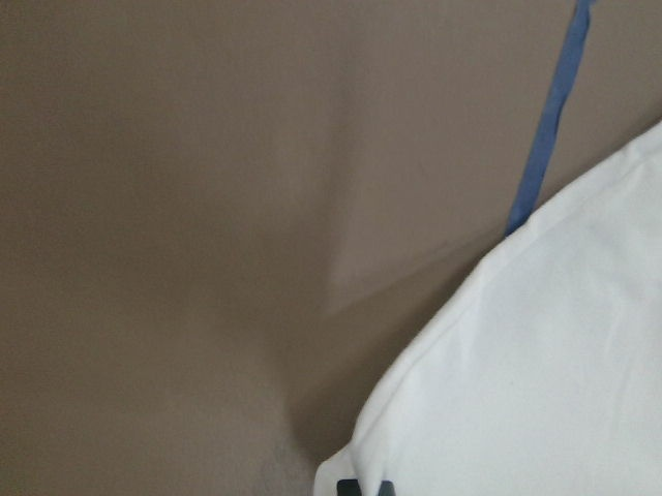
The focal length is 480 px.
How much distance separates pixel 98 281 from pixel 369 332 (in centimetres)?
9.6

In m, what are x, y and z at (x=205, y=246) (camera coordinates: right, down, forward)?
(-0.043, -0.001, 0.162)

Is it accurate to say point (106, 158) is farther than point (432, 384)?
No

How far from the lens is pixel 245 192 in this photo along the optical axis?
163mm

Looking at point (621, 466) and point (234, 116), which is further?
point (621, 466)

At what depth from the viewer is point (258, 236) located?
16.7 centimetres

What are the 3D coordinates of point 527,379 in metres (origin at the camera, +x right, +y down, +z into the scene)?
(0.080, 0.053, 0.197)

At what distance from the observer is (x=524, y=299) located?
191 millimetres

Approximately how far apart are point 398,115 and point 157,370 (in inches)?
4.83

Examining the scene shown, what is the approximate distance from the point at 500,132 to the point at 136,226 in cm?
13.6

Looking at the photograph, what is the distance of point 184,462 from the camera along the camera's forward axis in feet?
0.56

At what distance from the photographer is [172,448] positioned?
170 mm

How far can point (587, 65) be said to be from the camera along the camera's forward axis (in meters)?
0.19

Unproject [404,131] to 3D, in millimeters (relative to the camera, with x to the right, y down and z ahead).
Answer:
(27, -43, 174)

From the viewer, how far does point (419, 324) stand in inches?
7.41

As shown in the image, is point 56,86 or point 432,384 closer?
point 56,86

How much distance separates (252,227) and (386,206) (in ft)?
0.16

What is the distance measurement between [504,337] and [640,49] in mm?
129

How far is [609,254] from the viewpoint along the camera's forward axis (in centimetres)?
20.2

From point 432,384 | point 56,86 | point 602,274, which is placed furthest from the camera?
point 602,274

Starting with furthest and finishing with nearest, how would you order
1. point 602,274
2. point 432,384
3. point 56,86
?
point 602,274 > point 432,384 > point 56,86

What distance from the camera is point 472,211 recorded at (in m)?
0.19

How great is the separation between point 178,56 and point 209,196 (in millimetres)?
45
